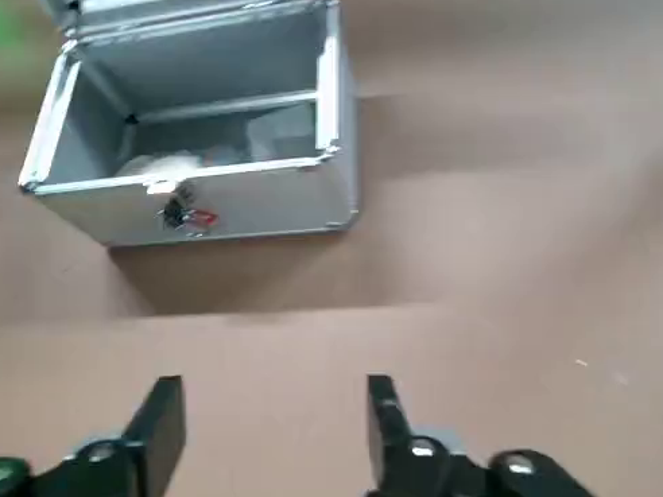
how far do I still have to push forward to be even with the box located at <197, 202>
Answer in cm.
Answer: Roughly 25.2 cm.
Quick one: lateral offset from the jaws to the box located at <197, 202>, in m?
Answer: From here, 0.076 m left.
